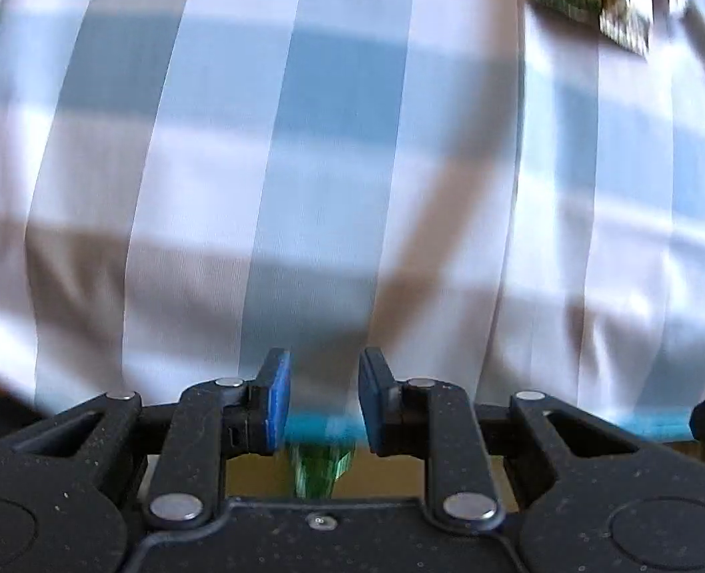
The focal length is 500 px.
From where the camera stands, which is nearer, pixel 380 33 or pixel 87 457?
pixel 87 457

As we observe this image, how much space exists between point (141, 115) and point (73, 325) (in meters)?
0.12

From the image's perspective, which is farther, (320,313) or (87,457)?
(320,313)

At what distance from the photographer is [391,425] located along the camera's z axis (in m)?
0.10

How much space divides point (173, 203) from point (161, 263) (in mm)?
31

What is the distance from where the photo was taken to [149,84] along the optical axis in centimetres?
23.2

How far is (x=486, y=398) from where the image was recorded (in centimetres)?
24.0

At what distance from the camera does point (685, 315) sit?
265mm

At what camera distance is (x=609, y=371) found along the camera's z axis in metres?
0.26

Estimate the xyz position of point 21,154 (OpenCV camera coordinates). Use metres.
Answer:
(-0.184, -0.070, 0.223)

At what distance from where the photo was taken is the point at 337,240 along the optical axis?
244mm

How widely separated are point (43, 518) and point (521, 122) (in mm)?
258

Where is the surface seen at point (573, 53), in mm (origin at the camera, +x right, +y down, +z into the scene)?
(136, -137, 254)

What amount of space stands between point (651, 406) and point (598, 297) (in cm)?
8.7

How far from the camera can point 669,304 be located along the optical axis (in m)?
0.26

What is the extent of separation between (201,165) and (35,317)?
0.431 ft

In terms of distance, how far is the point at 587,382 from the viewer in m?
0.25

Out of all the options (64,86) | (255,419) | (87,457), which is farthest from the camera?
(64,86)

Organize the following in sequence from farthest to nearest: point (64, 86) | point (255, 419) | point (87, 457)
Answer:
point (64, 86)
point (255, 419)
point (87, 457)

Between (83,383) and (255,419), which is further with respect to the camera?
(83,383)

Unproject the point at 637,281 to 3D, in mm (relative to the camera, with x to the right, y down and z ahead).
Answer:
(170, 0, 260)

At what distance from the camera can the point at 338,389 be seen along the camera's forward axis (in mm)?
246

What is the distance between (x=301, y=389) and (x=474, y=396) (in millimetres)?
87
